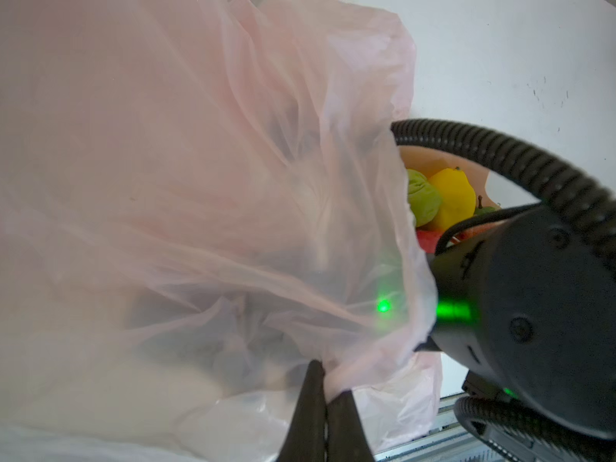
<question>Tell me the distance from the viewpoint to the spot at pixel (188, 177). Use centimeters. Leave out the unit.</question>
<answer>27.2</answer>
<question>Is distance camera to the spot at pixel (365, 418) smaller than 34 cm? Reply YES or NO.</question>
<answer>YES</answer>
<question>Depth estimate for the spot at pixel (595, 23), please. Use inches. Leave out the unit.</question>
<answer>18.8</answer>
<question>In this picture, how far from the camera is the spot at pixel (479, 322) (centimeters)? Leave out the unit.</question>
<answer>8.7</answer>
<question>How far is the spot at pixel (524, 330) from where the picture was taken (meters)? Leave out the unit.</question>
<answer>0.082</answer>
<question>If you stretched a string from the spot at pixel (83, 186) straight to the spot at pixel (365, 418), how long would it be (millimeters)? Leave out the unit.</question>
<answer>314</answer>
